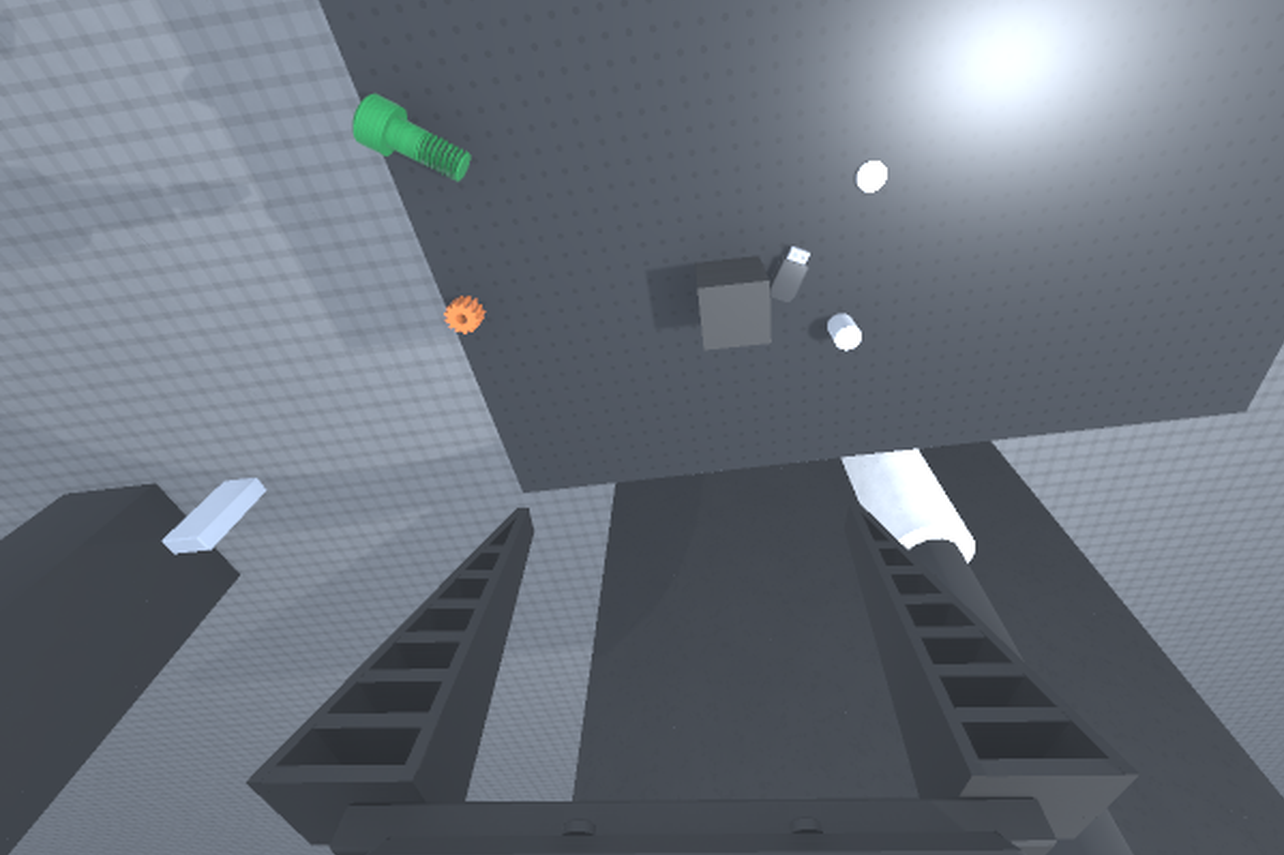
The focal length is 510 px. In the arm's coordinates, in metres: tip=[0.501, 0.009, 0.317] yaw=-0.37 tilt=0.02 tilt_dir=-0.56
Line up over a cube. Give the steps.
Cube: pixel (734, 303)
Going straight down, the gripper lands at: (679, 235)
Offset right in the picture ≈ 0.035 m
Offset up in the picture ≈ -0.032 m
Picture right, in the arm's axes = (cos(yaw), sin(yaw)) = (cos(-0.37), sin(-0.37)) = (0.932, -0.362)
Picture up, in the arm's axes = (-sin(yaw), cos(yaw)) = (0.362, 0.932)
Move = offset right × picture right + offset up × picture up = 0.035 × (0.932, -0.362) + (-0.032) × (0.362, 0.932) = (0.021, -0.042) m
New position = tip + move = (0.501, 0.009) + (0.021, -0.042) = (0.522, -0.033) m
Length of the move = √(0.021² + (-0.042)²) = 0.047 m
Lined up already (within 0.02 m)? 0.047 ≥ 0.02, so no
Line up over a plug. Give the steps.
Plug: pixel (789, 275)
Going straight down, the gripper lands at: (679, 235)
Offset right in the picture ≈ 0.080 m
Offset up in the picture ≈ -0.028 m
Picture right, in the arm's axes = (cos(yaw), sin(yaw)) = (cos(-0.37), sin(-0.37)) = (0.932, -0.362)
Picture up, in the arm's axes = (-sin(yaw), cos(yaw)) = (0.362, 0.932)
Move = offset right × picture right + offset up × picture up = 0.080 × (0.932, -0.362) + (-0.028) × (0.362, 0.932) = (0.064, -0.055) m
New position = tip + move = (0.501, 0.009) + (0.064, -0.055) = (0.565, -0.046) m
Length of the move = √(0.064² + (-0.055)²) = 0.084 m
Lined up already (within 0.02 m)? 0.084 ≥ 0.02, so no
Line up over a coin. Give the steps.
Coin: pixel (871, 176)
Going straight down, the gripper lands at: (679, 235)
Offset right in the picture ≈ 0.129 m
Offset up in the picture ≈ 0.038 m
Picture right, in the arm's axes = (cos(yaw), sin(yaw)) = (cos(-0.37), sin(-0.37)) = (0.932, -0.362)
Picture up, in the arm's axes = (-sin(yaw), cos(yaw)) = (0.362, 0.932)
Move = offset right × picture right + offset up × picture up = 0.129 × (0.932, -0.362) + 0.038 × (0.362, 0.932) = (0.134, -0.011) m
New position = tip + move = (0.501, 0.009) + (0.134, -0.011) = (0.635, -0.002) m
Length of the move = √(0.134² + (-0.011)²) = 0.134 m
Lined up already (within 0.02 m)? 0.134 ≥ 0.02, so no
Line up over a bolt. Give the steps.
Bolt: pixel (395, 133)
Going straight down, the gripper lands at: (679, 235)
Offset right in the picture ≈ -0.167 m
Offset up in the picture ≈ 0.071 m
Picture right, in the arm's axes = (cos(yaw), sin(yaw)) = (cos(-0.37), sin(-0.37)) = (0.932, -0.362)
Picture up, in the arm's axes = (-sin(yaw), cos(yaw)) = (0.362, 0.932)
Move = offset right × picture right + offset up × picture up = -0.167 × (0.932, -0.362) + 0.071 × (0.362, 0.932) = (-0.130, 0.127) m
New position = tip + move = (0.501, 0.009) + (-0.130, 0.127) = (0.371, 0.136) m
Length of the move = √((-0.130)² + 0.127²) = 0.182 m
Lined up already (within 0.02 m)? 0.182 ≥ 0.02, so no
